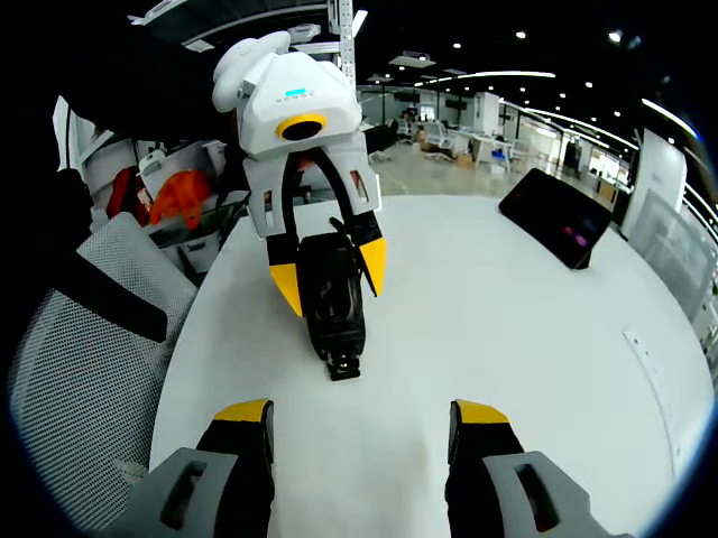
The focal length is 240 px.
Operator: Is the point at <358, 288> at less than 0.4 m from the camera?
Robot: yes
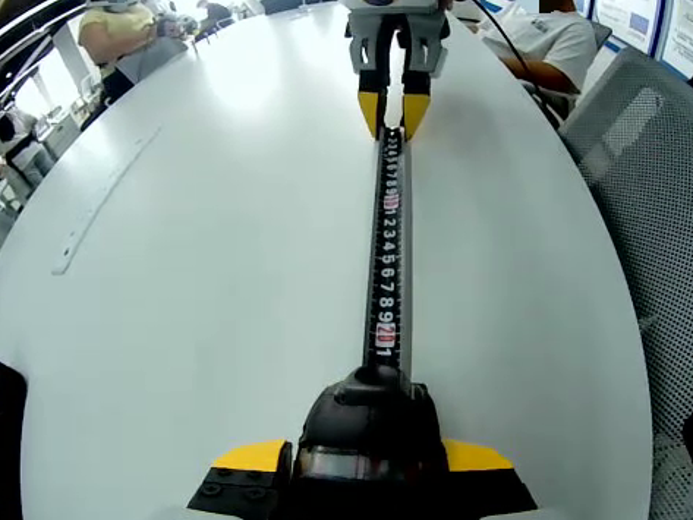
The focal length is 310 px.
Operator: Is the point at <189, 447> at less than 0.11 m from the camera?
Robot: no
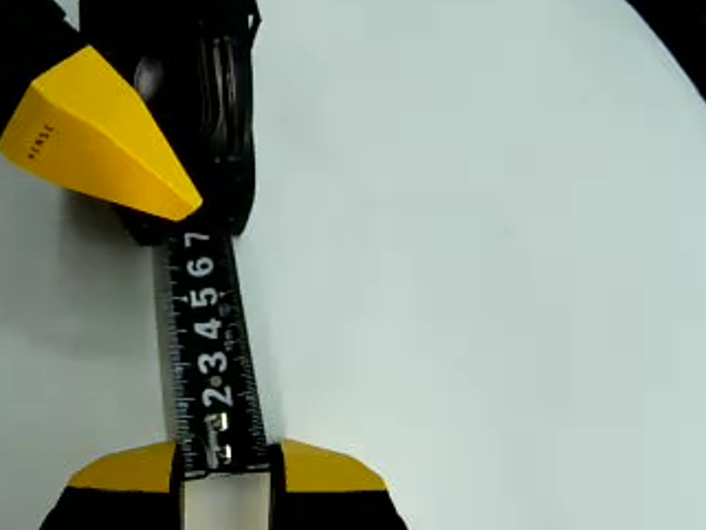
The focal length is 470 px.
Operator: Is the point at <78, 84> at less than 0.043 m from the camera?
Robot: no
